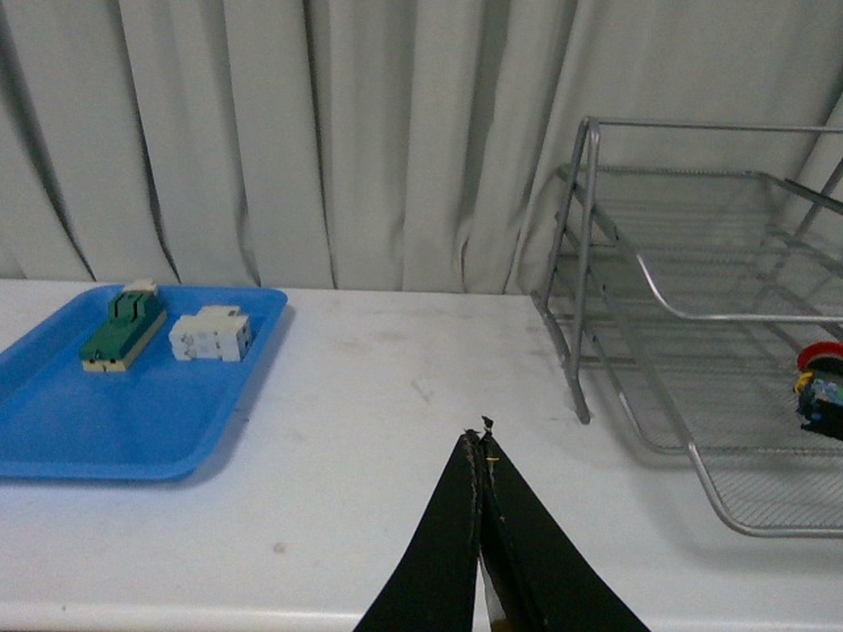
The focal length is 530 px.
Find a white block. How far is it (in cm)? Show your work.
Pixel: (212, 333)
Opposite edges: (171, 331), (250, 333)
Apparent span = √((250 - 171)² + (333 - 331)²) = 79 px
True span ≈ 8.0 cm
Depth = focal length · true span / apparent span = 530 · 8.0 / 79 = 53.7 cm
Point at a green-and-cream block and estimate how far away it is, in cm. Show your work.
Pixel: (123, 331)
Opposite edges: (92, 372), (154, 289)
Apparent span = √((154 - 92)² + (372 - 289)²) = 104 px
True span ≈ 11.6 cm
Depth = focal length · true span / apparent span = 530 · 11.6 / 104 = 59.1 cm
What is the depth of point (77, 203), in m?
0.65
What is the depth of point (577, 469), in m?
0.46
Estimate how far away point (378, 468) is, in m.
0.45
